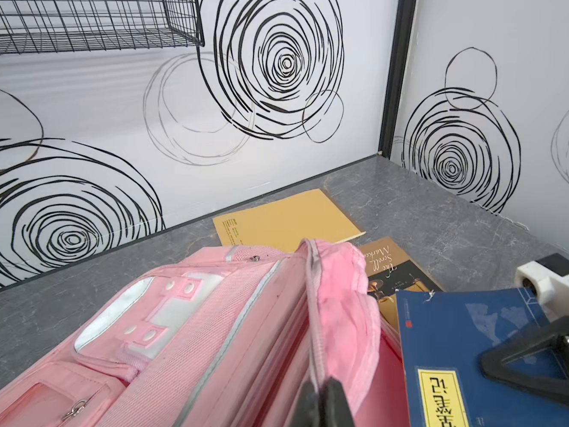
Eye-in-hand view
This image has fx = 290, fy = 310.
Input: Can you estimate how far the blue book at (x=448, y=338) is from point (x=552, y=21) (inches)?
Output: around 21.7 inches
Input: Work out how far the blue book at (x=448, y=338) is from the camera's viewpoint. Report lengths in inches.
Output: around 9.2 inches
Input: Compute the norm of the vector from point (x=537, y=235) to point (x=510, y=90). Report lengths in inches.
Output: around 11.2 inches
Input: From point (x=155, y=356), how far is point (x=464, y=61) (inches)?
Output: around 28.9 inches
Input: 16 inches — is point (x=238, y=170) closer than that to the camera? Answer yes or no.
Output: no
